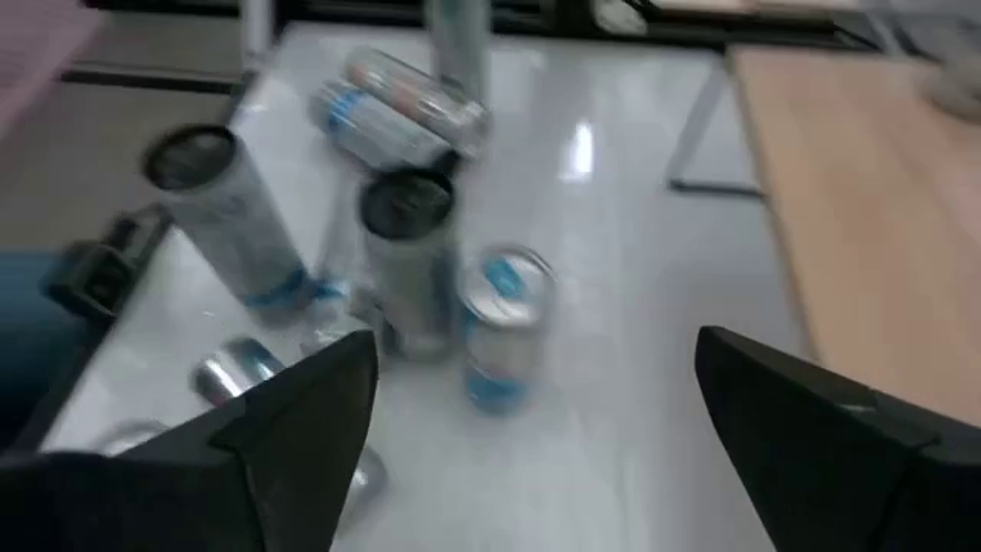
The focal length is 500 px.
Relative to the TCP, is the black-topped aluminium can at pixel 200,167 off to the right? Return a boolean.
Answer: False
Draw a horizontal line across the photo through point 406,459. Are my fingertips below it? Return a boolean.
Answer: False.
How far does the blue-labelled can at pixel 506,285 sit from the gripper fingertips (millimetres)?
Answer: 155 mm.
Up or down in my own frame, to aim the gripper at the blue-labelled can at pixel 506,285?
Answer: Down.
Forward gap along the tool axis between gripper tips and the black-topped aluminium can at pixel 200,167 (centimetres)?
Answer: 18.4 cm.
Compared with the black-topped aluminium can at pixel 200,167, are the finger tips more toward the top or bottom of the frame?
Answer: Bottom.
